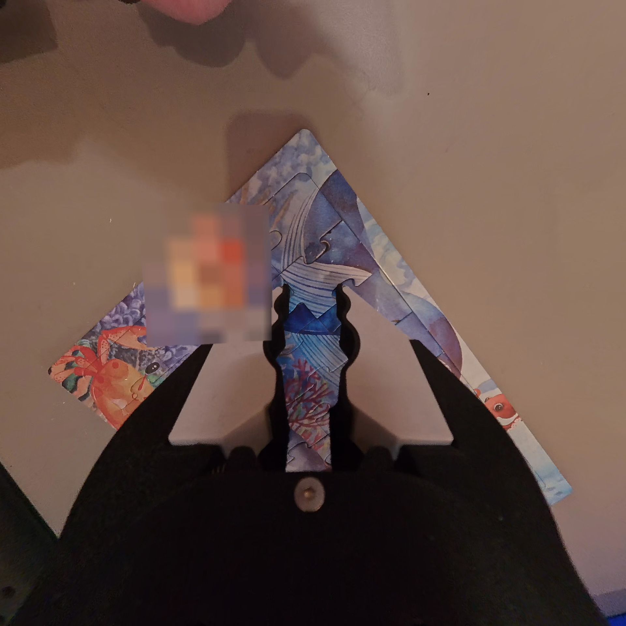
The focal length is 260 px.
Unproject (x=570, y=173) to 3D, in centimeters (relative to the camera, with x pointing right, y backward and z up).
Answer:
(13.9, -14.2, 7.5)

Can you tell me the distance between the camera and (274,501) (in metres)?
0.048

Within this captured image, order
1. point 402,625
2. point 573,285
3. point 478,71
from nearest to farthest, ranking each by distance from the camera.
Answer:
point 402,625 < point 478,71 < point 573,285

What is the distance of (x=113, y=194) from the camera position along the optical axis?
0.146 meters

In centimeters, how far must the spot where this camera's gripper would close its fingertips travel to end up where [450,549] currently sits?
12.4

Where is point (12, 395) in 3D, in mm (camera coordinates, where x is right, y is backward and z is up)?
(-198, -174, -54)

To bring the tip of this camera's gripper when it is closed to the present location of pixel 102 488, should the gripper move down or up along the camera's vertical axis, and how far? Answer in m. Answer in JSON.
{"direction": "down", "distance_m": 0.050}

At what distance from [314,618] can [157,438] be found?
0.047 m

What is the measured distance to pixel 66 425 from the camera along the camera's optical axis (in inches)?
7.06

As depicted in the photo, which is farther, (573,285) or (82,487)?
(573,285)

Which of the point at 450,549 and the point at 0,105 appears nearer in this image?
the point at 450,549

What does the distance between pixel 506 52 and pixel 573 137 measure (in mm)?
55

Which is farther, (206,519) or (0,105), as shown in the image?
(0,105)

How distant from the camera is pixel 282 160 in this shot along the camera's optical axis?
14.1 centimetres

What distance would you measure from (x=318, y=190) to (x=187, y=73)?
85 millimetres

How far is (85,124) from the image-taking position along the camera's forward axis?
0.137 meters

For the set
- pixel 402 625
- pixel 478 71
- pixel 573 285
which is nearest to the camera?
pixel 402 625

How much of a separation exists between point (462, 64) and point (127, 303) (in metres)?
0.223

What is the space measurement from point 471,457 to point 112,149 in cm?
20.3

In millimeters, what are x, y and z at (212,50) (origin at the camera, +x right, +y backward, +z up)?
(-50, -130, 129)

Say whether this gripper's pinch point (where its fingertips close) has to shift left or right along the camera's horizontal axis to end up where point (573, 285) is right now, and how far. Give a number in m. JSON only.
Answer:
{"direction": "right", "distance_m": 0.154}

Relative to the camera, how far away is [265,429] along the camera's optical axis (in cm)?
7.0

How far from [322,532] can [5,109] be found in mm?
233

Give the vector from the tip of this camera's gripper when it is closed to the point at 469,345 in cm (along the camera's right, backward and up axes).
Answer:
(9.8, -1.3, -3.5)

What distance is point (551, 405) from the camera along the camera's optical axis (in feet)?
0.574

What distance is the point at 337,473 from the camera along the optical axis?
0.173ft

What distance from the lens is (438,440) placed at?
0.063 meters
